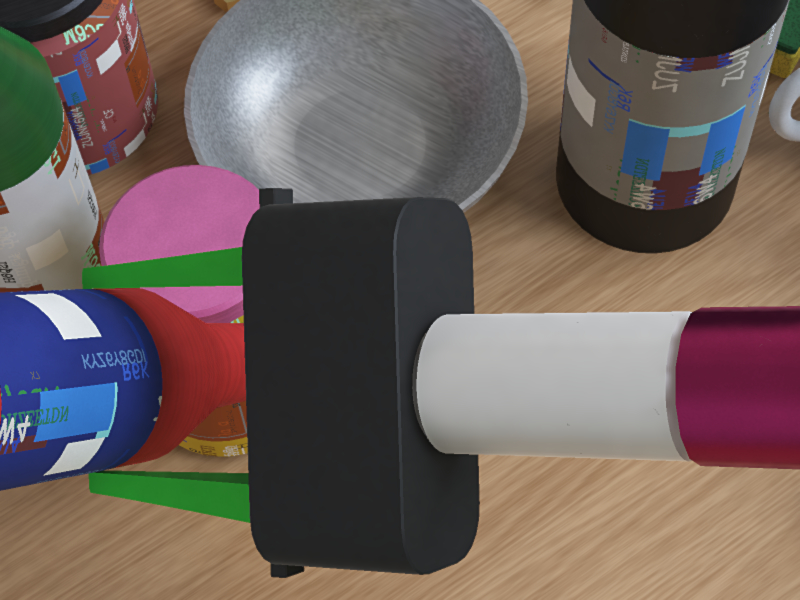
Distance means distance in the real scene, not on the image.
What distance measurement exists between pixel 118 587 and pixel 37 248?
15.2 centimetres

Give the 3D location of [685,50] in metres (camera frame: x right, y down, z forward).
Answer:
(0.113, -0.099, 0.654)

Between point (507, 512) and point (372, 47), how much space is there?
0.841ft

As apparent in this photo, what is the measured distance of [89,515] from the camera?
73.9 cm

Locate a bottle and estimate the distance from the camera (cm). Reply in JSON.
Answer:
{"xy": [106, 380], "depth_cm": 50.6}

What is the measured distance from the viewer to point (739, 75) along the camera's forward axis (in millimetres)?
678

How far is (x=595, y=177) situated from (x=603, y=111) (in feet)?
0.17

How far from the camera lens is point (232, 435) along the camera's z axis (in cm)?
72.5

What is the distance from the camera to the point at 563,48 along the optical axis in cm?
85.4

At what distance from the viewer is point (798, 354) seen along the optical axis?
415mm

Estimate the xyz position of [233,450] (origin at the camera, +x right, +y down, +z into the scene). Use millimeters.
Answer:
(-74, 67, 739)

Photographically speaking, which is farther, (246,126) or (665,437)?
(246,126)

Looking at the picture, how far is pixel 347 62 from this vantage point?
84.5 centimetres

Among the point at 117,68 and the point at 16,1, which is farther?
the point at 117,68

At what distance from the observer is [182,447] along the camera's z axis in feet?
2.47

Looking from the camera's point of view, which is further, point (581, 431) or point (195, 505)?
point (195, 505)

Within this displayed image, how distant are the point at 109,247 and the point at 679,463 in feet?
0.90

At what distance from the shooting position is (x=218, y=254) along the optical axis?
19.92 inches
